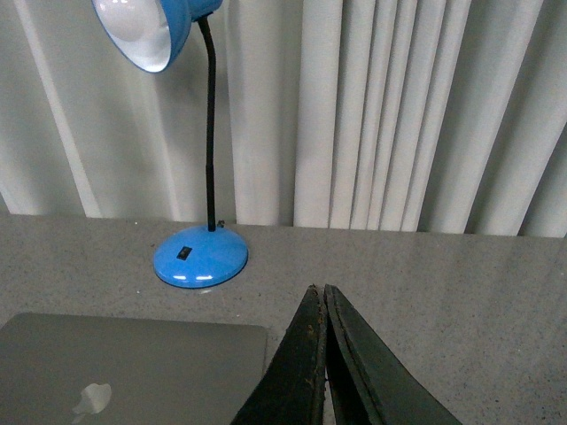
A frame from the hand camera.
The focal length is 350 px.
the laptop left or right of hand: left
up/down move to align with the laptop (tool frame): down: 249 millimeters
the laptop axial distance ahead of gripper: 157 millimeters
